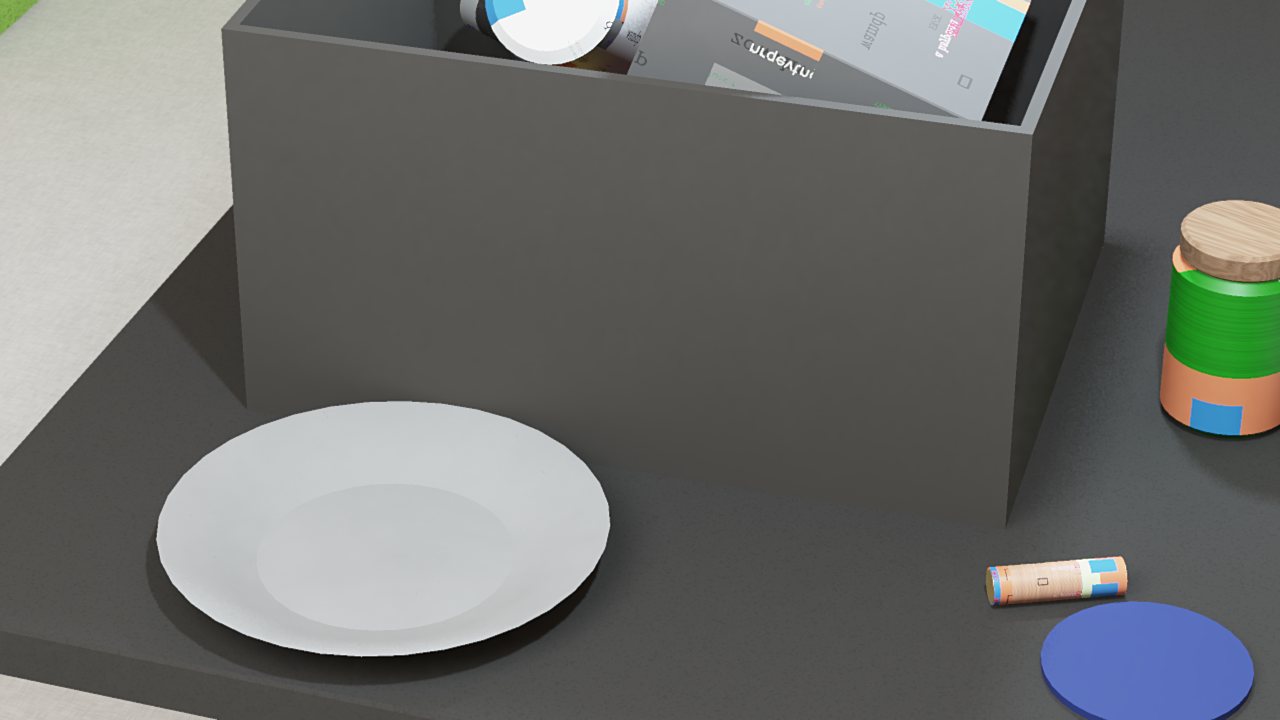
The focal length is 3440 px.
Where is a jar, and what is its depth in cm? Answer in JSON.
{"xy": [1225, 321], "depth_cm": 172.8}
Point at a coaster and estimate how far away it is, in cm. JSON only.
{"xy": [1146, 664], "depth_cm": 159.7}
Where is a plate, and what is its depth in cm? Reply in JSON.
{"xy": [383, 528], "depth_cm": 169.2}
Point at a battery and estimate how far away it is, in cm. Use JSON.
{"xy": [1056, 581], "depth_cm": 163.6}
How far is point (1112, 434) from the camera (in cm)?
177.3
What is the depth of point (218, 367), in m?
1.828
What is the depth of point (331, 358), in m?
1.760
